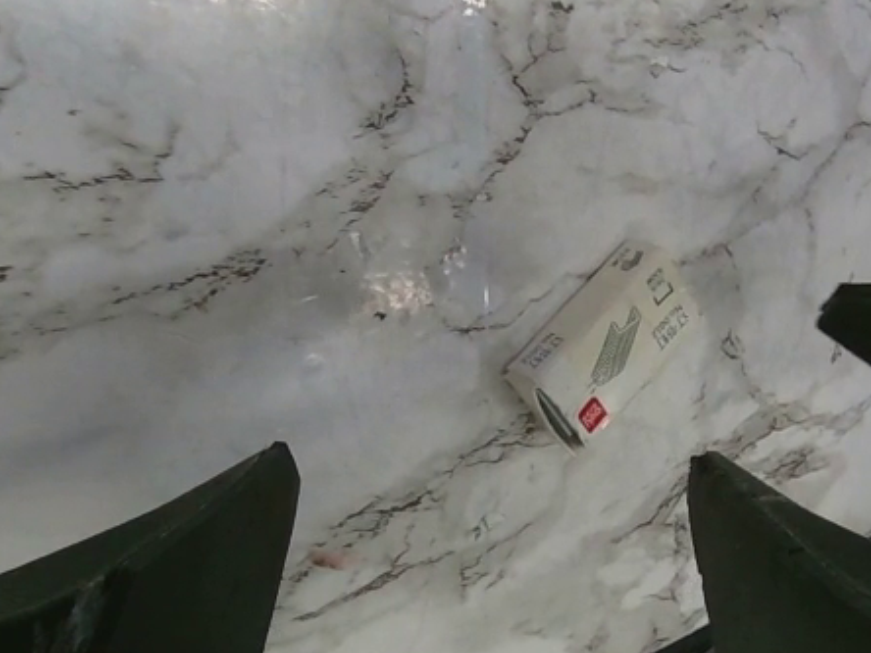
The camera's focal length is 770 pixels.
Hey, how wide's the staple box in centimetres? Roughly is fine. 3 cm
